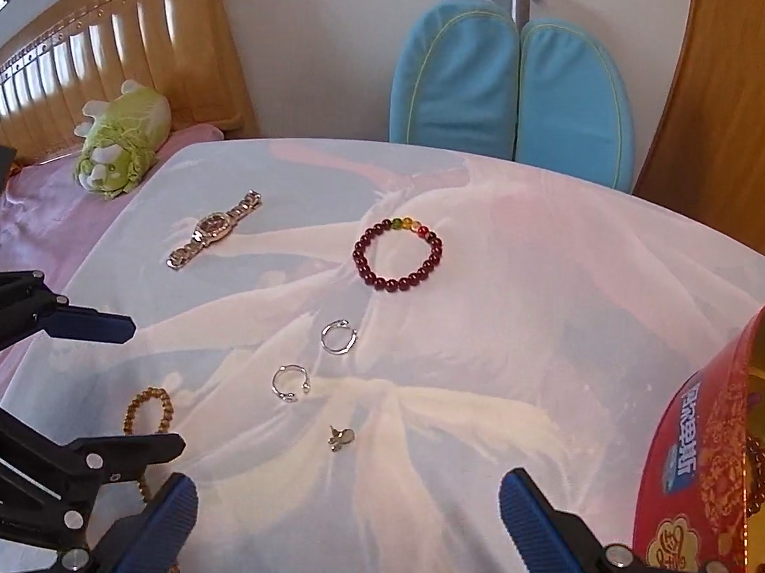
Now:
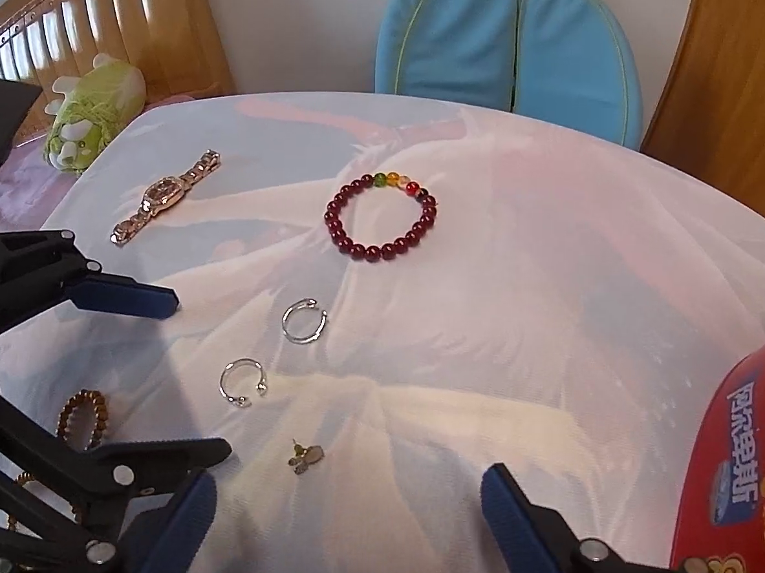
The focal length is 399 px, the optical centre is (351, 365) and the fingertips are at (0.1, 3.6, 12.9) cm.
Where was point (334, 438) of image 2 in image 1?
[362, 425]
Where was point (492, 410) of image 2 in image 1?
[482, 405]
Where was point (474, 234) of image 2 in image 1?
[473, 270]
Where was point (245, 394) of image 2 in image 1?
[293, 391]
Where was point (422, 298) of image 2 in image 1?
[430, 320]
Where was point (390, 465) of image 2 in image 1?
[404, 445]
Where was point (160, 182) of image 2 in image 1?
[209, 216]
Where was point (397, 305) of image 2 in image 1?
[410, 326]
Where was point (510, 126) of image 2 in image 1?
[507, 172]
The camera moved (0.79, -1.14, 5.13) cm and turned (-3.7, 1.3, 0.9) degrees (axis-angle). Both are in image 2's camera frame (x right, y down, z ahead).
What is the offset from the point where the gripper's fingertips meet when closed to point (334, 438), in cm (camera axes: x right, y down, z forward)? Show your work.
Same point in image 1: (362, 425)
Lens distortion: small
Corrected for the turn = (362, 425) rotated by (3.7, -1.3, -0.9) degrees = (354, 399)
Parallax in y = 399 - 438 = -39 px
Pixels from centre = 399 - 365 = 34 px
Depth = (focal length * move down - pixels from centre * move ahead) / parallax = (399 * (-1.14) - 34 * 5.13) / (-39) = (-454.86 - 174.42) / (-39) = -629.28 / (-39) = 16.1 cm
Right of the camera = (x - centre x) * depth / focal length = (334 - 351) * 16.1 / 399 = -0.7 cm
Down from the camera = (y - centre y) * depth / focal length = (438 - 365) * 16.1 / 399 = 2.9 cm
From the fingertips = (right, down, depth) - fingertips = (-0.7, 2.9, 16.1) - (0.1, 3.6, 12.9) = (-0.8, -0.7, 3.2) cm
Between the fingers? no
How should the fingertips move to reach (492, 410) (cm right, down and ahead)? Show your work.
Same point in image 1: (482, 405)
Lens distortion: small
Corrected for the turn = (482, 405) rotated by (3.7, -1.3, -0.9) degrees = (472, 377)
Parallax in y = 377 - 410 = -33 px
Pixels from centre = 377 - 365 = 12 px
Depth = (focal length * move down - pixels from centre * move ahead) / parallax = (399 * (-1.14) - 12 * 5.13) / (-33) = (-454.86 - 61.56) / (-33) = -516.42 / (-33) = 15.6 cm
Right of the camera ≈ 5.8 cm
Down from the camera ≈ 1.9 cm
From the fingertips = (right, down, depth) - fingertips = (5.8, 1.9, 15.6) - (0.1, 3.6, 12.9) = (5.7, -1.7, 2.7) cm
Between the fingers? no
